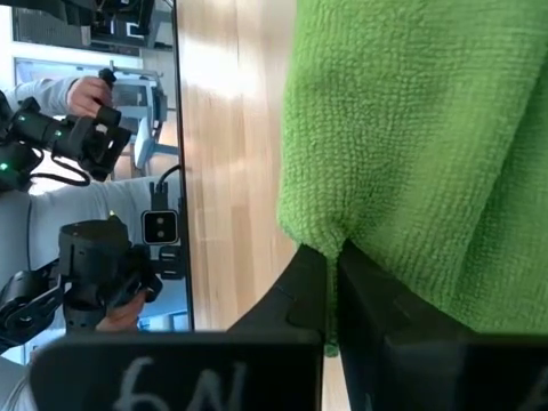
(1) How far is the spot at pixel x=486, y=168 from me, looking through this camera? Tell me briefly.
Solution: Close to 8.7 cm.
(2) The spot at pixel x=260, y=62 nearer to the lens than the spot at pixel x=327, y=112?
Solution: nope
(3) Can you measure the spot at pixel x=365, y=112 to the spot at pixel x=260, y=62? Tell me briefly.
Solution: About 18.5 cm.
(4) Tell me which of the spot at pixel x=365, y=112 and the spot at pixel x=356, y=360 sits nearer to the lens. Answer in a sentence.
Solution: It's the spot at pixel x=356, y=360.
